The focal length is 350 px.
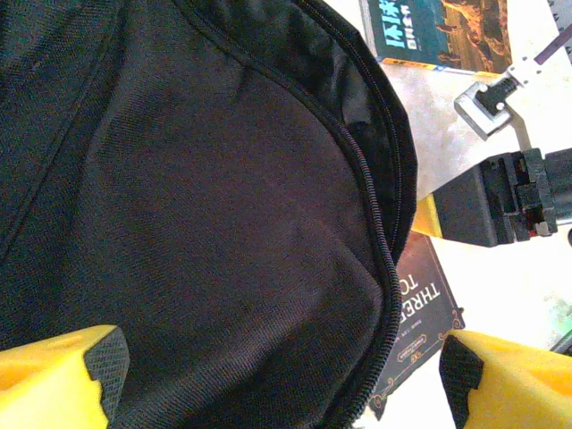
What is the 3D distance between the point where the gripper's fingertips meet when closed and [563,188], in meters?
0.25

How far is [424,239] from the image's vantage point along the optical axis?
0.34 metres

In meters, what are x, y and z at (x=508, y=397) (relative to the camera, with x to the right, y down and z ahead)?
(0.045, 0.035, 0.068)

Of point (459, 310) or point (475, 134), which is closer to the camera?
point (459, 310)

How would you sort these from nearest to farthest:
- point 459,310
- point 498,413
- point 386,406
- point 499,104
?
point 498,413
point 499,104
point 386,406
point 459,310

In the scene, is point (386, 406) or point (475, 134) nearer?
point (386, 406)

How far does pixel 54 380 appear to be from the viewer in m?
0.07

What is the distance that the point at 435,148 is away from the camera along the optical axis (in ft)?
1.20

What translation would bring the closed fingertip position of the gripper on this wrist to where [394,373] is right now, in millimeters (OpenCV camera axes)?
(97, 98, 204)

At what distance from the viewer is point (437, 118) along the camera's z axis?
0.38 meters

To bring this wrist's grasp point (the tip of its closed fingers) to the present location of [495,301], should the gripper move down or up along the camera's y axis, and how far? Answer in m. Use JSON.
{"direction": "down", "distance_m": 0.056}

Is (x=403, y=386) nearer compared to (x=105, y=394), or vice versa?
(x=105, y=394)

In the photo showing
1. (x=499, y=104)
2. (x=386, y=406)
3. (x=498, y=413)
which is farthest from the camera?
(x=386, y=406)

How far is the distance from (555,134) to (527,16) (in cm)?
17.2

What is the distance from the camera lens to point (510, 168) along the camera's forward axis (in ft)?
0.79

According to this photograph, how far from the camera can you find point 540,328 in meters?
0.40

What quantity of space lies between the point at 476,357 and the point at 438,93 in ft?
1.22

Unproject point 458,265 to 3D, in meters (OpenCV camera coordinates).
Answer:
(0.184, 0.050, 0.359)

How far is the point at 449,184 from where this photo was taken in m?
0.26

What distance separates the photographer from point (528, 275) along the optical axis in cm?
40.2

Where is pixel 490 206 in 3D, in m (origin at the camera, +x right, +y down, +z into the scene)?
(0.149, -0.008, 0.248)

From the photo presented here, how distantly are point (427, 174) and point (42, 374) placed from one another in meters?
0.36

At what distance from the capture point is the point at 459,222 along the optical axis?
25.8 cm

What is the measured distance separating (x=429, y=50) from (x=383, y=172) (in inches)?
10.14

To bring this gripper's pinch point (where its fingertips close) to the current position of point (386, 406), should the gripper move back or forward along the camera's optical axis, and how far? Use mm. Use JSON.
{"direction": "forward", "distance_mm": 205}

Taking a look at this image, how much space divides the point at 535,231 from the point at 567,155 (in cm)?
5.9

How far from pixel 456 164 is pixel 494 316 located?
0.17 meters
